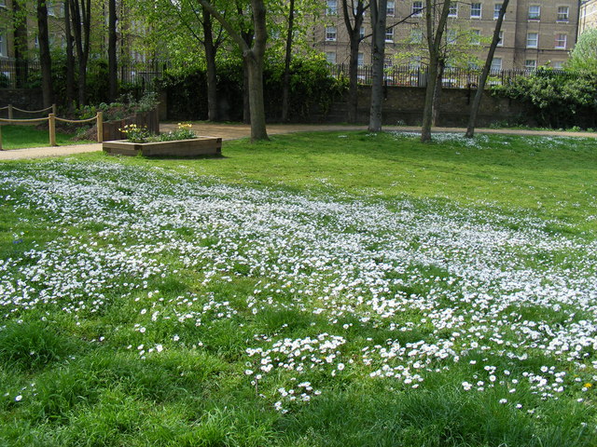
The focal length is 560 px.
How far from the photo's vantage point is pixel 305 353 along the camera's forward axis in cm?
380

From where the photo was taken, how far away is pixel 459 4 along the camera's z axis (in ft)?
172

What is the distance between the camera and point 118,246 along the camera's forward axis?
6.41 m

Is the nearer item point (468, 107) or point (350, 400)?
point (350, 400)

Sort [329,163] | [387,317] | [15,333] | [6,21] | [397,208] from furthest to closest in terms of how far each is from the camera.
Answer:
[6,21] → [329,163] → [397,208] → [387,317] → [15,333]

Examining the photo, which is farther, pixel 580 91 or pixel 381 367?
pixel 580 91

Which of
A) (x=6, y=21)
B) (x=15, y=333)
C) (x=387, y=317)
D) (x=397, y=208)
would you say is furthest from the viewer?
(x=6, y=21)

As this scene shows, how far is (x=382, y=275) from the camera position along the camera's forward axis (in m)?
5.54

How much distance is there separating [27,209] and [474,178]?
10.3m

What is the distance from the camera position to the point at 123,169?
11930 millimetres

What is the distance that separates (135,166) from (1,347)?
365 inches

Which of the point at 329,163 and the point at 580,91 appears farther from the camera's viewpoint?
the point at 580,91

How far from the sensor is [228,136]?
20.8 meters

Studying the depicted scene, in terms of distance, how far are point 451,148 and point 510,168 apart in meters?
3.71

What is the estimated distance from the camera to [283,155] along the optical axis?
1619cm

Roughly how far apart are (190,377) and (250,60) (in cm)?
1548

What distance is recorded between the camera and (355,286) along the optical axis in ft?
17.2

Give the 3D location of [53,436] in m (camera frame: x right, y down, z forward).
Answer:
(-1.23, 1.07, 2.81)

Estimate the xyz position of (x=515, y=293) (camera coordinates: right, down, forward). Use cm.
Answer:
(196, 64, 505)

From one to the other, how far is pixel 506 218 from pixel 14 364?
7.91m

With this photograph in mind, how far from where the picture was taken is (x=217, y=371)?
3.59 meters

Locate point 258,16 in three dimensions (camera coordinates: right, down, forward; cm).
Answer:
(-122, -637, 1714)

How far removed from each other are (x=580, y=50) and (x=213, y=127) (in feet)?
114
